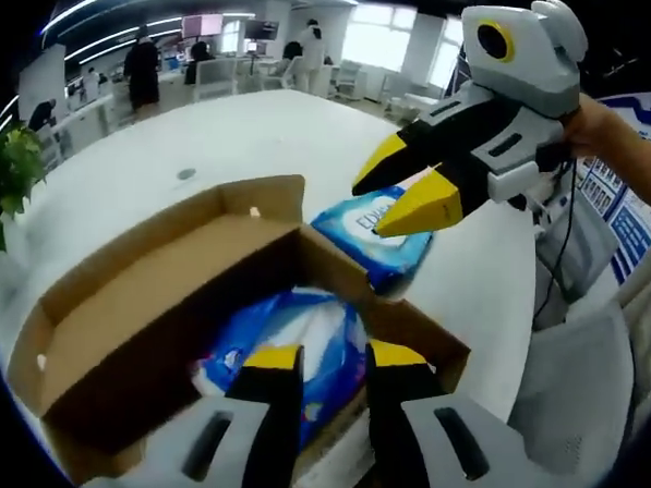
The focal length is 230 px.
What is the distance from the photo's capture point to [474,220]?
38.2 centimetres

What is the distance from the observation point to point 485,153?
0.092 meters

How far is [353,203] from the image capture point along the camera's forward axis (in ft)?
0.934

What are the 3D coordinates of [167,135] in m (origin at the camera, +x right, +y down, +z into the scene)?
(-0.428, -0.287, 0.459)

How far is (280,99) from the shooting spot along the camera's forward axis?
30.34 inches

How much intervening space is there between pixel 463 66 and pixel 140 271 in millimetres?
1039

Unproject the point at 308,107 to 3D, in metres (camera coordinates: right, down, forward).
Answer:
(-0.067, -0.488, 0.719)

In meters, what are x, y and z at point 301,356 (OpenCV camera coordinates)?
(-0.012, 0.053, 0.098)

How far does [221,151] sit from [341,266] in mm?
395

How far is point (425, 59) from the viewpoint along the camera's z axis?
308.0cm

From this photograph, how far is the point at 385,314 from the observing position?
15.0cm

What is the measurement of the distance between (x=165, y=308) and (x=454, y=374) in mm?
178

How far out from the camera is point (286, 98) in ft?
2.606

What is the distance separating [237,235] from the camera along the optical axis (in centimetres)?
18.2

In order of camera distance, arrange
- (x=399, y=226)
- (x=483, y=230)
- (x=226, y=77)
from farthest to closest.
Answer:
1. (x=226, y=77)
2. (x=483, y=230)
3. (x=399, y=226)

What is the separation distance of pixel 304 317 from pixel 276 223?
7.8cm

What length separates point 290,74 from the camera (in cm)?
257.1

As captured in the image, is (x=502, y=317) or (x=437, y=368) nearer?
(x=437, y=368)

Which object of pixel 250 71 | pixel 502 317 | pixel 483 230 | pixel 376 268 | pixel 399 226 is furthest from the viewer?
pixel 250 71

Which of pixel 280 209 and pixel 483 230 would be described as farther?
pixel 483 230

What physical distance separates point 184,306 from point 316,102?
0.896 meters

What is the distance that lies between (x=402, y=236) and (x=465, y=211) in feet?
0.500

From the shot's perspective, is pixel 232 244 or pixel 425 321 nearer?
pixel 425 321
